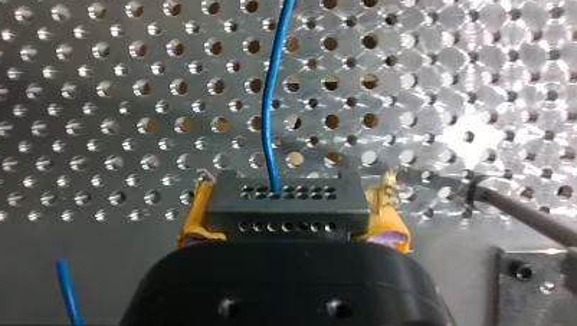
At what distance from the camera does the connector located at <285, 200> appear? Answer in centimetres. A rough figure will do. 11 cm
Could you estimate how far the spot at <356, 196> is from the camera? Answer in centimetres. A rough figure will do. 12 cm
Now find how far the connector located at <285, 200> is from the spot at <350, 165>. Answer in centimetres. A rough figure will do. 12 cm
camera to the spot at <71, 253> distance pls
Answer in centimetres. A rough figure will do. 25 cm
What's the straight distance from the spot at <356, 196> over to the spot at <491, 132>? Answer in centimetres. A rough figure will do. 14 cm
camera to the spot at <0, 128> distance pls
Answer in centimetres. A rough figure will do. 24 cm
